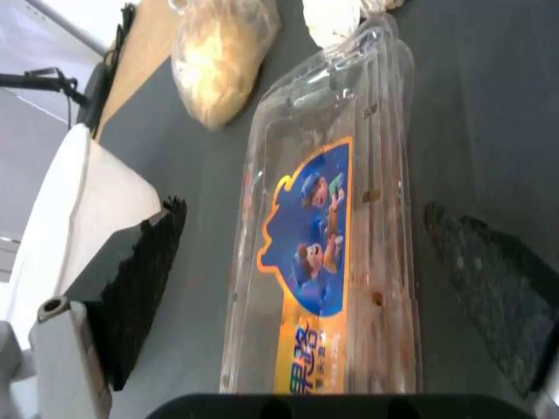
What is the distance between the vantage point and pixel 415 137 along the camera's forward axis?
15.2 cm

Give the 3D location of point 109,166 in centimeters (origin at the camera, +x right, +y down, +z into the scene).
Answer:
(-17.3, -3.3, 28.4)

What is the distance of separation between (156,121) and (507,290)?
0.423 meters

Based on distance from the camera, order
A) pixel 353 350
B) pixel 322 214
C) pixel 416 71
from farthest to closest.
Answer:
pixel 416 71, pixel 322 214, pixel 353 350

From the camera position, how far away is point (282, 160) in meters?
0.167

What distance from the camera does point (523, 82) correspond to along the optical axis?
0.414 feet

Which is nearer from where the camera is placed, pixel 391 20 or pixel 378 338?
pixel 378 338

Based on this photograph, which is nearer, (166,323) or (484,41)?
(484,41)

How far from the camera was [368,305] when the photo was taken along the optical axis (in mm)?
111

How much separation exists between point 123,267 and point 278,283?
7.8 cm

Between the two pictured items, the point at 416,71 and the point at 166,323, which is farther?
the point at 166,323

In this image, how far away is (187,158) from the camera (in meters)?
0.317

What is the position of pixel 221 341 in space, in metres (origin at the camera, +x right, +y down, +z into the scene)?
(-0.044, 0.075, 0.211)

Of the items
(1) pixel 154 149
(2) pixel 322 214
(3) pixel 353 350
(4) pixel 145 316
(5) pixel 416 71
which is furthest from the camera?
(1) pixel 154 149

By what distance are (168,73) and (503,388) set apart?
463 millimetres

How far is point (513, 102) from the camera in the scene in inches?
4.98

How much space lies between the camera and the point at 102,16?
75.9cm

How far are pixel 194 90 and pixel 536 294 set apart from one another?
242 millimetres

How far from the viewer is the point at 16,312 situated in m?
0.337

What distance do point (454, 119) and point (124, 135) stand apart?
1.676 ft

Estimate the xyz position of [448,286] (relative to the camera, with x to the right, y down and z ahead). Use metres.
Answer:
(0.075, 0.026, 0.127)

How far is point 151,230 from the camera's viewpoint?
94 millimetres

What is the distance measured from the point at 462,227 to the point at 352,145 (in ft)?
0.186
